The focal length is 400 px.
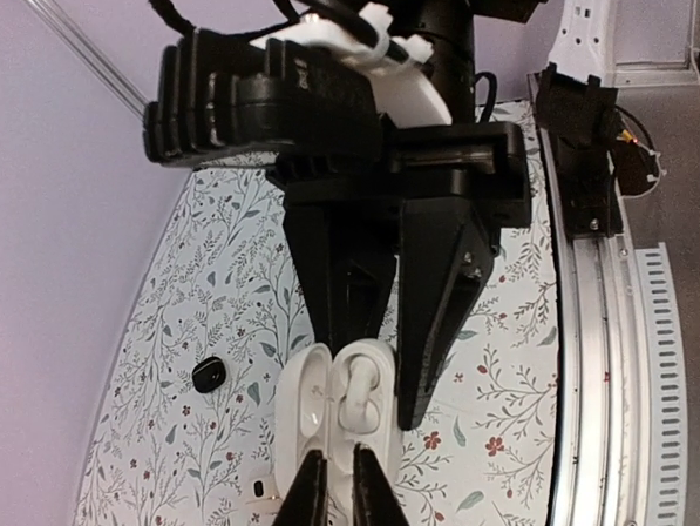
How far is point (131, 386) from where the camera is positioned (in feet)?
1.925

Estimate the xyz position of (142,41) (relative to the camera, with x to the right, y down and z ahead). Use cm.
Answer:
(-38.7, -41.6, 60.3)

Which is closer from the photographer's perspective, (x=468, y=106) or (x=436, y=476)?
(x=468, y=106)

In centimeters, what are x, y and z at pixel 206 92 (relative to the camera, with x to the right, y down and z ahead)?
(-2.4, -2.9, 6.0)

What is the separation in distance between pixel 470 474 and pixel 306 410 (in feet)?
0.946

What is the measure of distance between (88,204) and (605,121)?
0.808m

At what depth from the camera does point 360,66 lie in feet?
0.294

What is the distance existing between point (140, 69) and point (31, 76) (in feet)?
0.741

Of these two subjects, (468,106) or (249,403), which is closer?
(468,106)

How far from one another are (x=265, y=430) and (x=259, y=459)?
0.037m

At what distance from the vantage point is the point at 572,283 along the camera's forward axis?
0.383 meters

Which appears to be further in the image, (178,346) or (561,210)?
(178,346)

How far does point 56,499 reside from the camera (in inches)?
19.49

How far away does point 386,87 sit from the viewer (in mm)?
111

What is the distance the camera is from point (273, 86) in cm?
6.2

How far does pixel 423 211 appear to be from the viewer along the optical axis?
12.1 cm

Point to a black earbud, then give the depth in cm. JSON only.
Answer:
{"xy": [209, 372], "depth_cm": 50.6}

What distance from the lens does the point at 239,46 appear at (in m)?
0.063
